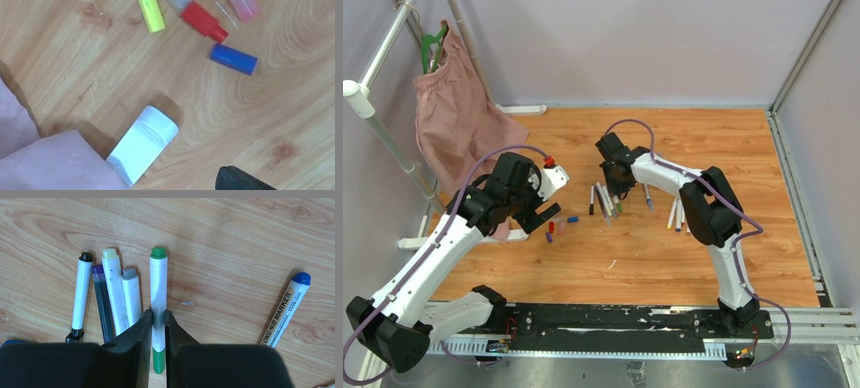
Between the caps located at (202, 21) and point (309, 133), what's the distance? (Unit: m) Tell me briefly.
I get 0.105m.
How far off is the caps located at (202, 21) from whoever took this picture? (Unit: m) Tell me briefly.
Close to 0.300m.
Give me the depth of point (72, 34). (Unit: m) Tell me briefly.
Looks like 0.331m.
Q: distance between point (222, 42) and point (81, 131)? (Unit: m) Tell me briefly.
It comes to 0.134m.
Estimate the true distance between point (314, 140) and point (72, 34). (Unit: m) Tell me briefly.
Approximately 0.192m.
is point (288, 89) further away than 0.24m from cam
Return a boolean.
true
How far off is point (288, 89) from point (129, 86)? (Unit: m) Tell me briefly.
~0.113m
Along the viewing direction, how far away is point (309, 133)? (Unit: m) Tell me briefly.
Roughly 0.308m.
